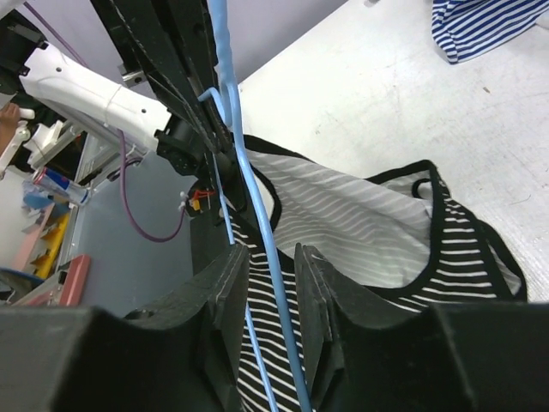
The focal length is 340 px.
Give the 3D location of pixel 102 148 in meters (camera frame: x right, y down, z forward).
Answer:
(-0.538, -0.176, 1.060)

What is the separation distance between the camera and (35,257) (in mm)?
2304

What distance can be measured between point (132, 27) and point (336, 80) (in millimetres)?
434

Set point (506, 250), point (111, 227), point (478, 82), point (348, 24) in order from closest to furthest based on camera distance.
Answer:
point (506, 250), point (478, 82), point (348, 24), point (111, 227)

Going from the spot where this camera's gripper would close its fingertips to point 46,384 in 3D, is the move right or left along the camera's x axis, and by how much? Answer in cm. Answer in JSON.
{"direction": "left", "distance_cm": 1.6}

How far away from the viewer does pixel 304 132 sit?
0.558 metres

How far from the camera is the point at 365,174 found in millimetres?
448

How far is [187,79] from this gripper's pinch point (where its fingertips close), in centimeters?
14.2

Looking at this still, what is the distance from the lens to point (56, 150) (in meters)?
1.343

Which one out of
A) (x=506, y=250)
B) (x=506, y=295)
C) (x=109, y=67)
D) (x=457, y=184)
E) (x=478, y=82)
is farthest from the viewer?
(x=109, y=67)

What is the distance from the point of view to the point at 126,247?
70.4 centimetres

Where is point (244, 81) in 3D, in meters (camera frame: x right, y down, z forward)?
(-0.065, -0.280, 0.763)

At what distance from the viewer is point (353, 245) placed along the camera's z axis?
1.178 feet

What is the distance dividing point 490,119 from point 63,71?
0.549 meters

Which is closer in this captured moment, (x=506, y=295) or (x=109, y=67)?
(x=506, y=295)

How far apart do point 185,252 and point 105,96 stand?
273 mm

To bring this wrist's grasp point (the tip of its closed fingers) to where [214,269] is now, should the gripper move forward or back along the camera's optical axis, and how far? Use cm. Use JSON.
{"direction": "back", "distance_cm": 4.0}

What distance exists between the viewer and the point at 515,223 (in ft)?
1.051

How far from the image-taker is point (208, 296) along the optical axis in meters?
0.086

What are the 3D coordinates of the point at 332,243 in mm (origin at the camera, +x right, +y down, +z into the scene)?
(65, 42, 369)

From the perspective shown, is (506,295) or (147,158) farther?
(147,158)

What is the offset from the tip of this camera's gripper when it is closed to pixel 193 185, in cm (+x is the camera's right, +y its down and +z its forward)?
(-15.2, -5.6, 51.3)

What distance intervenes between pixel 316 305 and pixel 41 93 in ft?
1.752

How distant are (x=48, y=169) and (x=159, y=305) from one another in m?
0.957

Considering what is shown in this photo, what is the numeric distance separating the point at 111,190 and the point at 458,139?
81.0 centimetres

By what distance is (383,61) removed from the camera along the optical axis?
0.532 m
